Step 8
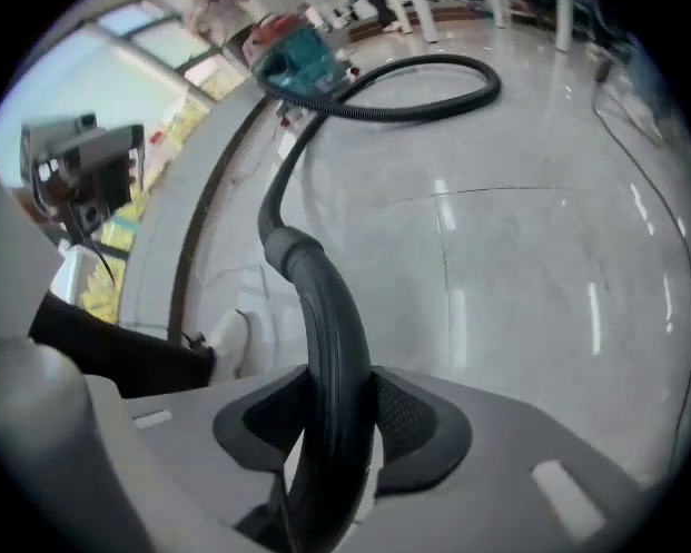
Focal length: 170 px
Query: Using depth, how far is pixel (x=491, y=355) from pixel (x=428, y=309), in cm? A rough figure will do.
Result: 10 centimetres
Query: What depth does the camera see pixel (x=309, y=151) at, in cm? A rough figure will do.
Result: 46 centimetres
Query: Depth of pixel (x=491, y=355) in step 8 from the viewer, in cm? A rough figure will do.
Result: 16 centimetres
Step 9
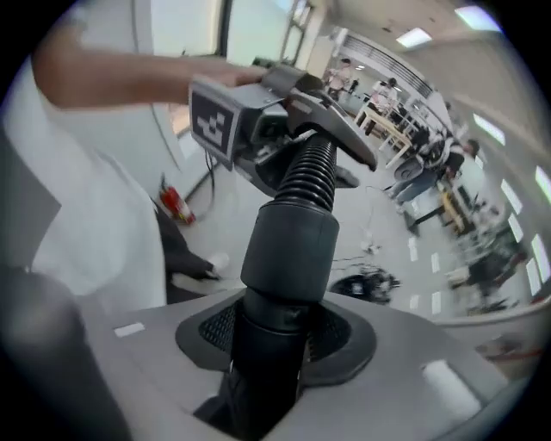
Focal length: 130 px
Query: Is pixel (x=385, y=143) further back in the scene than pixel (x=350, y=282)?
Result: yes
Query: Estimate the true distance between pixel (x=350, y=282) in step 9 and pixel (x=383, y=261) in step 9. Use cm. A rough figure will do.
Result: 59 centimetres
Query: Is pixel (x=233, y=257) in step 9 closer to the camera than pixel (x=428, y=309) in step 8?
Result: no
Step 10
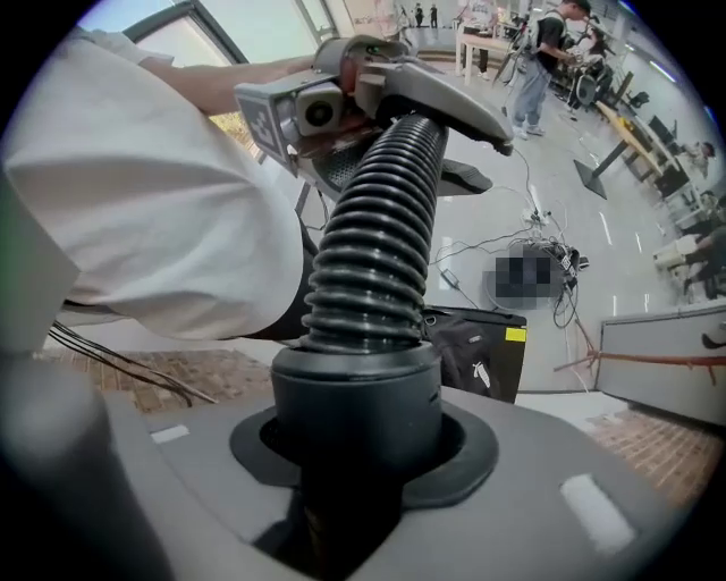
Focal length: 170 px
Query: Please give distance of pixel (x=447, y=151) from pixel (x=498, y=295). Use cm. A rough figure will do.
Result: 126 centimetres
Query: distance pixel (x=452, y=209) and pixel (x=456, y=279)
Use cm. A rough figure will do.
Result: 51 centimetres
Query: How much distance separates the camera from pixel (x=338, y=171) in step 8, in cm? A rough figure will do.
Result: 37 centimetres
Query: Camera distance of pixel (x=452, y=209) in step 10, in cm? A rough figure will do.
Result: 104 centimetres
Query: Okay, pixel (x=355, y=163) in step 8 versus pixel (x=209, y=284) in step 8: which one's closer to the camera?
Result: pixel (x=355, y=163) in step 8
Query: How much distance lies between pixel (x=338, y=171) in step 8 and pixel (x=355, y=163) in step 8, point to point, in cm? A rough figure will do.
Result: 4 centimetres
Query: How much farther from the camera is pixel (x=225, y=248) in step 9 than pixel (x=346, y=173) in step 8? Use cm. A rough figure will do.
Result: 65 centimetres
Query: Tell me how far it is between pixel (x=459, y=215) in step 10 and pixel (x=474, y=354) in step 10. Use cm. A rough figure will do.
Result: 100 centimetres
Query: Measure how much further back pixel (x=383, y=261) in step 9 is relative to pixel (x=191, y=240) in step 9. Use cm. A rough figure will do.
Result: 18 centimetres
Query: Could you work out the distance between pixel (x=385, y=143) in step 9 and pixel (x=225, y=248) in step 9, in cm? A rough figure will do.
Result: 387 centimetres
